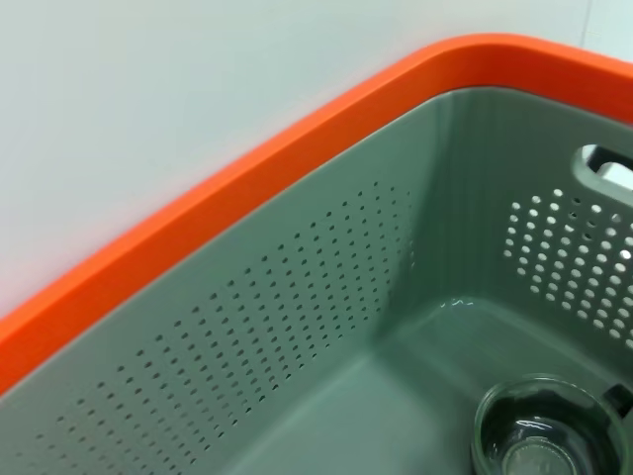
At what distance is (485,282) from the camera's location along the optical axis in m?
0.41

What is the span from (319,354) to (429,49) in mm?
186

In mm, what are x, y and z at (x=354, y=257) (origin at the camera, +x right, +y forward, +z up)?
(25, 338, -9)

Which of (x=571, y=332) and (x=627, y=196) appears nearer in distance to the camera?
(x=627, y=196)

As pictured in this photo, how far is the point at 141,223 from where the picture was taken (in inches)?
9.73

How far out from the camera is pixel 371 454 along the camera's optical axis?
364 mm

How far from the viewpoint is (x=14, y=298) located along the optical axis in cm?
23.2

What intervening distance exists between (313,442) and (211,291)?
0.15 m

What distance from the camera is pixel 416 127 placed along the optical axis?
31.1 cm

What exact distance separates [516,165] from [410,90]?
3.06 inches

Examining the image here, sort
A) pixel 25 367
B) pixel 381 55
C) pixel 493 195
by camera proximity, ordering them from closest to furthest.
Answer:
pixel 25 367 → pixel 381 55 → pixel 493 195

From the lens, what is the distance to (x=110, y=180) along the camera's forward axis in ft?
0.76

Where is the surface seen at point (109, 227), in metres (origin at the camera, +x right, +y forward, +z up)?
(-0.080, 0.242, 0.006)

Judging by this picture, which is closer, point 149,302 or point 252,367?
point 149,302

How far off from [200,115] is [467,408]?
0.806 feet

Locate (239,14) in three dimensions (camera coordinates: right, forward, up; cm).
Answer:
(-2.7, 23.1, 8.7)

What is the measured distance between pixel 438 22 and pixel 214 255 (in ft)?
0.53

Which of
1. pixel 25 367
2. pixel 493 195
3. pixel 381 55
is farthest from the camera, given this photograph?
pixel 493 195

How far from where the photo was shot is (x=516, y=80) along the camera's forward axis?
296 millimetres

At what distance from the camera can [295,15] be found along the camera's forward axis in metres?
0.25

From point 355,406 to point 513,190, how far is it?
0.541 ft

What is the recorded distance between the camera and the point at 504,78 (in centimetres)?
29.9

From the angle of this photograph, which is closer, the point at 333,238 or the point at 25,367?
the point at 25,367
